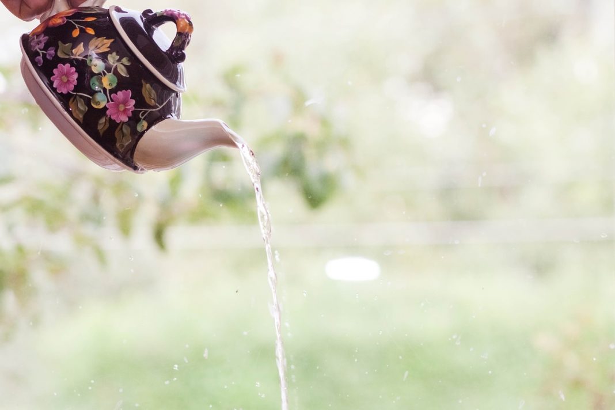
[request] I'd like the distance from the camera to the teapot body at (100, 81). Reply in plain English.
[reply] The teapot body at (100, 81) lies at roughly 88.2 centimeters from the camera.
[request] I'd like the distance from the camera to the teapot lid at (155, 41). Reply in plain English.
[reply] The teapot lid at (155, 41) lies at roughly 89.8 centimeters from the camera.
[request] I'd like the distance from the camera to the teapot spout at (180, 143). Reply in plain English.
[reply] The teapot spout at (180, 143) lies at roughly 88.6 centimeters from the camera.
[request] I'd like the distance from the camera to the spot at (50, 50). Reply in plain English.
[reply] The spot at (50, 50) lies at roughly 88.2 centimeters from the camera.
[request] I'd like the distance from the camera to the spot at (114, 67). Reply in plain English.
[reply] The spot at (114, 67) lies at roughly 88.3 centimeters from the camera.
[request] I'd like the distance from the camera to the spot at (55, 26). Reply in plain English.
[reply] The spot at (55, 26) lies at roughly 89.0 centimeters from the camera.
